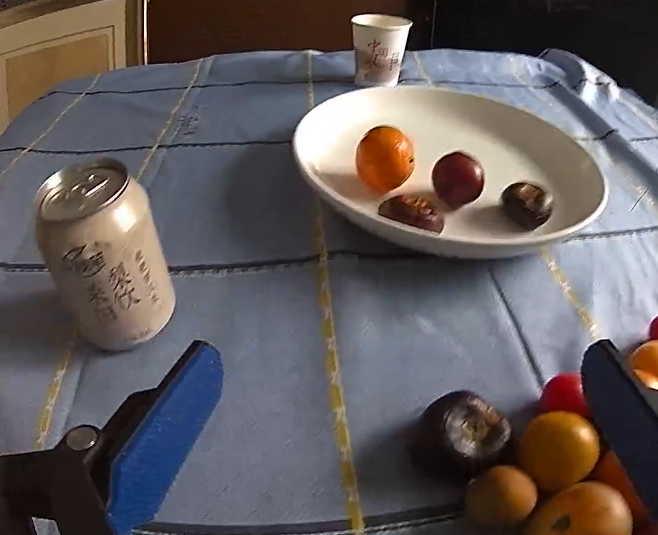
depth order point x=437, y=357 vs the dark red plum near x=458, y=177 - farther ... the dark red plum near x=458, y=177
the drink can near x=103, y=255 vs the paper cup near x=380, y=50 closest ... the drink can
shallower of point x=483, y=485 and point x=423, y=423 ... point x=483, y=485
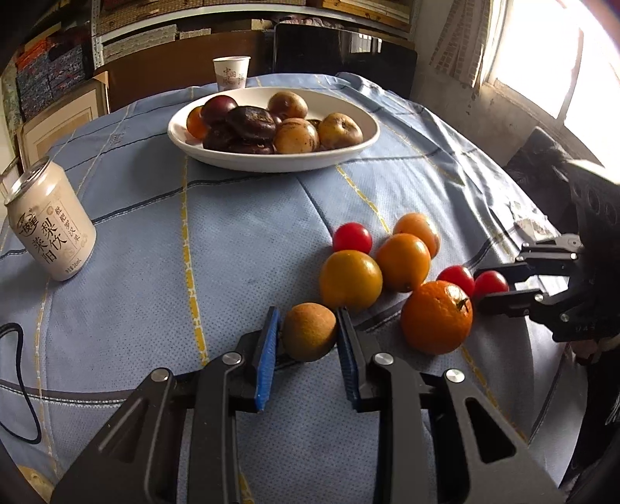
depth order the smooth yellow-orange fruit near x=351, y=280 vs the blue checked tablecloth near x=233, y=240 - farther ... the blue checked tablecloth
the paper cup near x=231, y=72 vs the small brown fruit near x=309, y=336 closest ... the small brown fruit
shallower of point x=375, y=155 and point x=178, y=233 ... point x=178, y=233
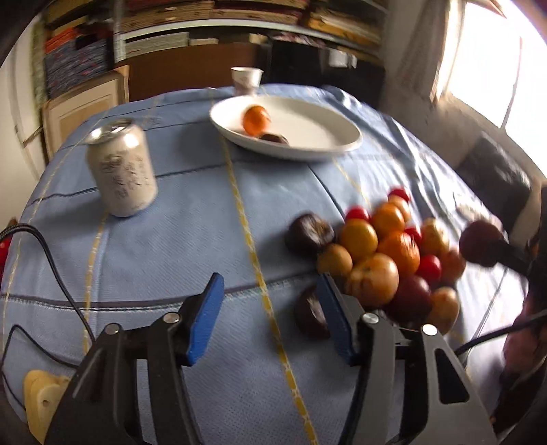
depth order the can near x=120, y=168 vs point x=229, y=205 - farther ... point x=229, y=205
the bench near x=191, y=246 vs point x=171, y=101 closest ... the bench near x=191, y=246
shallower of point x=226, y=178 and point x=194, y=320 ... point x=194, y=320
